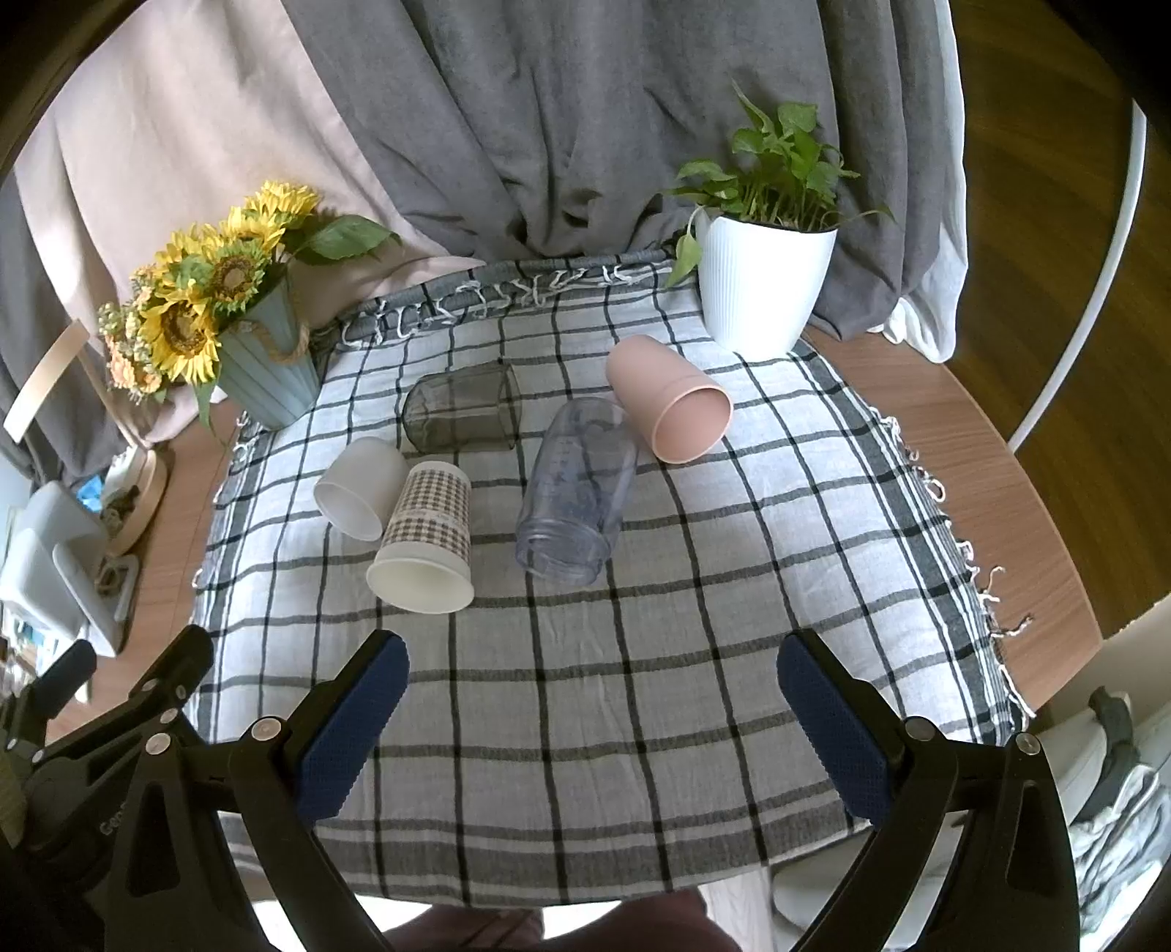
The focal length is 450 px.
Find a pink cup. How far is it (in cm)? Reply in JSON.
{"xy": [656, 378], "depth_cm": 33.4}
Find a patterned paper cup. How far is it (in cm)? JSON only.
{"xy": [421, 570], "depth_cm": 26.4}
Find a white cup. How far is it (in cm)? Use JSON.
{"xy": [359, 487], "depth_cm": 30.4}
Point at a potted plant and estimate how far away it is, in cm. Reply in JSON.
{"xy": [766, 229], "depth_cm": 30.7}
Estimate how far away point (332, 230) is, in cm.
36.9
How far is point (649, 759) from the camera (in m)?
0.24
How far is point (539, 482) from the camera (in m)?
0.30
